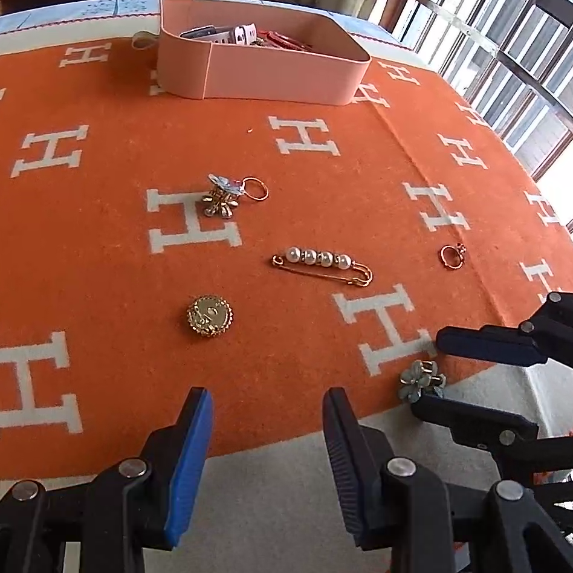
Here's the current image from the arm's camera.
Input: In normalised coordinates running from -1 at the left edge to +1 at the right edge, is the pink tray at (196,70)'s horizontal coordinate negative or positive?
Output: negative
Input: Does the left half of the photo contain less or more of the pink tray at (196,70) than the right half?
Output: more
